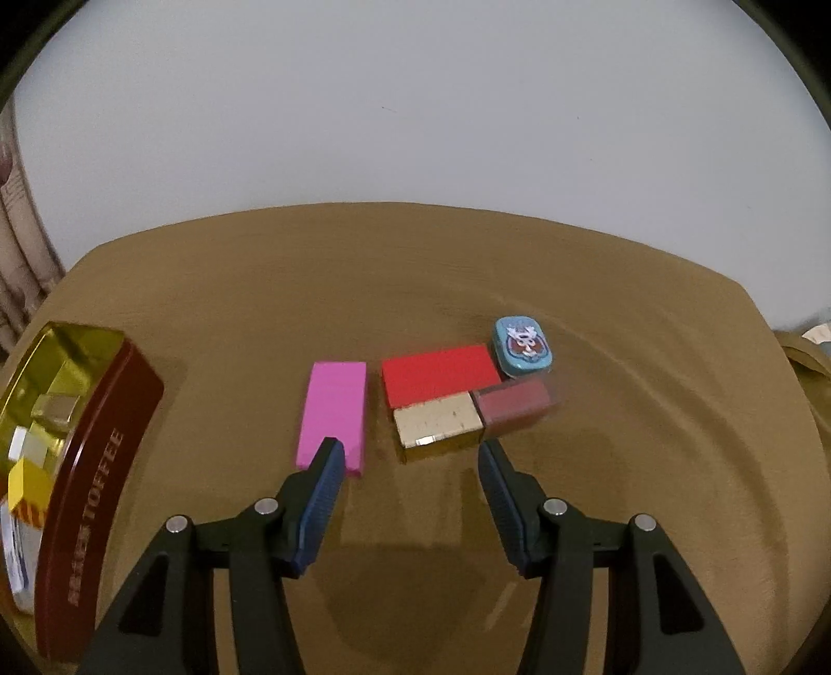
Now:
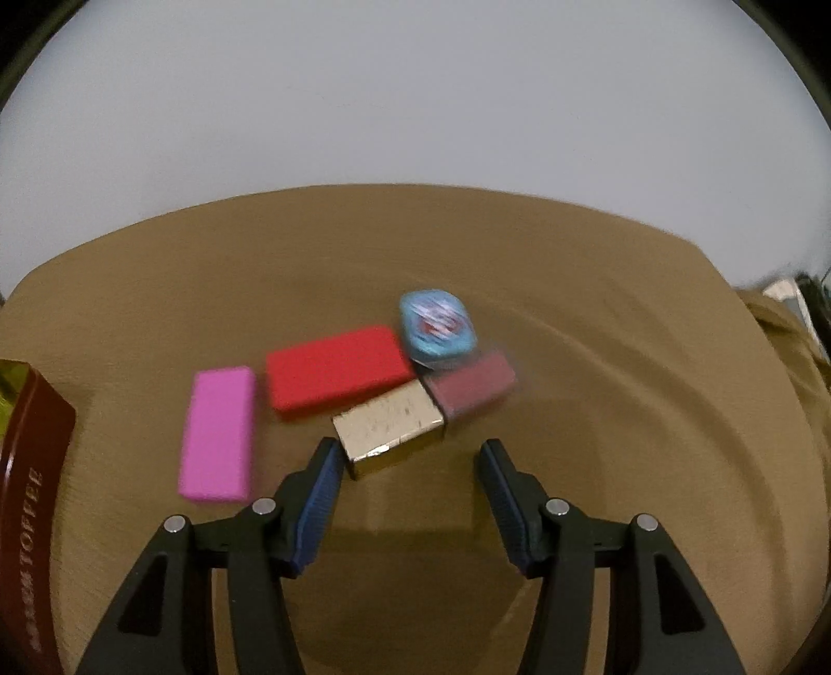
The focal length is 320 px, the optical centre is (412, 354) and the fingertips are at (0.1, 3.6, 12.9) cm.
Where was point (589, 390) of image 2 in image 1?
[632, 411]
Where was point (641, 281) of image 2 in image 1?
[690, 319]
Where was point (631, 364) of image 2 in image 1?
[671, 393]
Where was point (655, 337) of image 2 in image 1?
[696, 371]
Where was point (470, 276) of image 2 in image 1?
[550, 304]
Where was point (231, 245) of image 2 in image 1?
[327, 249]
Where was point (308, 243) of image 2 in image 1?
[404, 258]
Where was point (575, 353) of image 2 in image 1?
[625, 380]
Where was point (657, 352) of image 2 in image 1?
[696, 385]
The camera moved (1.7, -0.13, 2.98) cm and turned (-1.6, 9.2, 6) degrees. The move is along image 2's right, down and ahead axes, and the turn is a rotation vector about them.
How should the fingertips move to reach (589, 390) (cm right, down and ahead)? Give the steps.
In image 1: (632, 411)
Lens distortion: too large to triangulate
Depth by eye ≈ 12.8 cm
Right of the camera ≈ 8.0 cm
Down from the camera ≈ 1.6 cm
Offset = (right, down, depth) − fingertips = (8.0, 1.6, 12.8) − (0.1, 3.6, 12.9) = (7.9, -2.0, -0.1) cm
Would closing now pinch that exact spot? no
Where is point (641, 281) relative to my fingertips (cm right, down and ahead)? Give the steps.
In image 1: (690, 319)
Lens distortion: too large to triangulate
Depth by eye ≈ 19.1 cm
Right of the camera ≈ 17.2 cm
Down from the camera ≈ -5.6 cm
Offset = (right, down, depth) − fingertips = (17.2, -5.6, 19.1) − (0.1, 3.6, 12.9) = (17.1, -9.2, 6.2) cm
Would closing now pinch that exact spot? no
